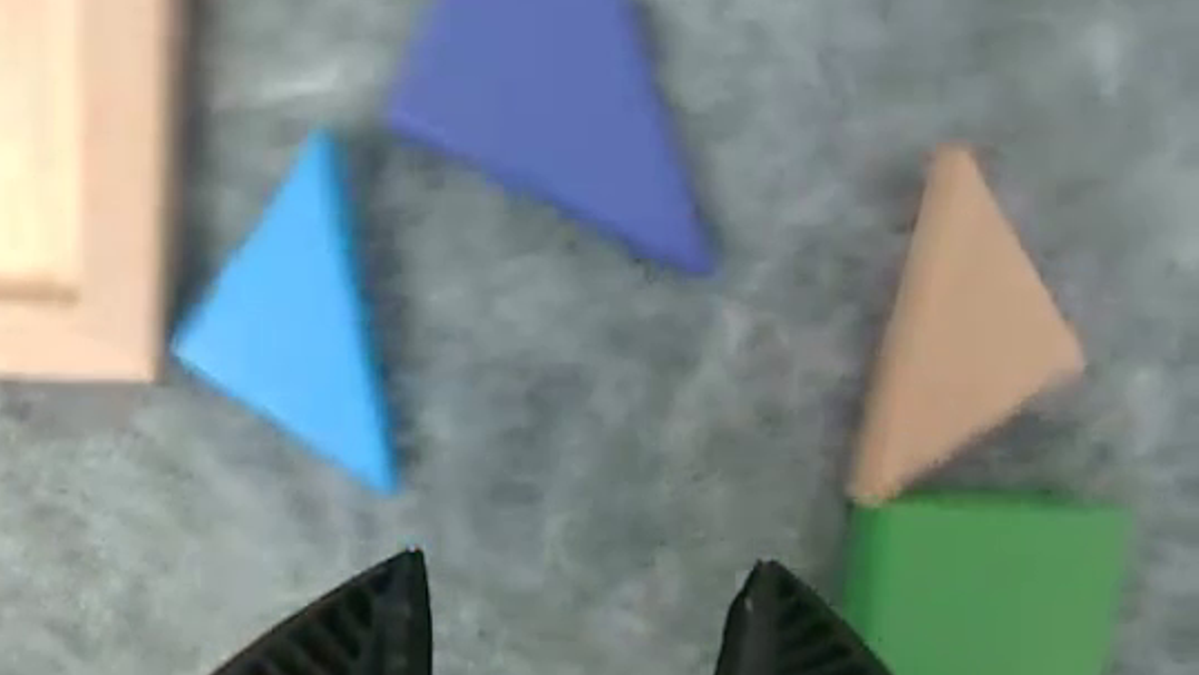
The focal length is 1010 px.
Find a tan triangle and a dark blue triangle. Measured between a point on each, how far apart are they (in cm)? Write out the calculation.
Tan triangle: pixel (954, 328), depth ≈ 13.3 cm
Dark blue triangle: pixel (547, 79), depth ≈ 12.6 cm
Gap across the image ≈ 6.2 cm
Depth gap = 13.3 − 12.6 = 0.7 cm
Straight-line distance = √(gap across the image² + depth gap²) = √(6.2² + 0.7²) = 6.2 cm
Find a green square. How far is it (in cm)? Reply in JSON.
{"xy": [981, 613], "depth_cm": 13.7}
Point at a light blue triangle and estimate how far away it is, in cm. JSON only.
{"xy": [295, 315], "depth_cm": 12.9}
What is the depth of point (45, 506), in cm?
14.1
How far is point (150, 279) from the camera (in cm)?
12.8
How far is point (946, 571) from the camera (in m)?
0.136
